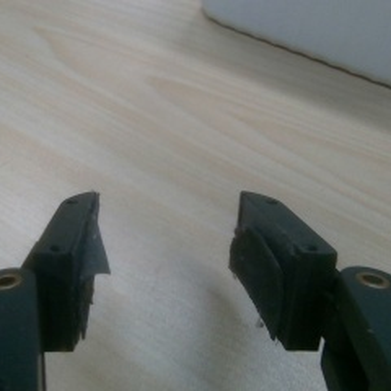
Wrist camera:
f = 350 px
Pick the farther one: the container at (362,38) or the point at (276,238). The container at (362,38) is further.
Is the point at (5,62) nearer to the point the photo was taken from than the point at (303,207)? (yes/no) no
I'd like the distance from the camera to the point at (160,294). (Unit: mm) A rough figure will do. Roughly 122 mm.
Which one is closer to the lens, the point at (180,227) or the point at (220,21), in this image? The point at (180,227) sits closer.
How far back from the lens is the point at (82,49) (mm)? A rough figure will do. I'd say 193 mm.
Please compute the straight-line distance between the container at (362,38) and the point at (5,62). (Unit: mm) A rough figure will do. It's about 182 mm.
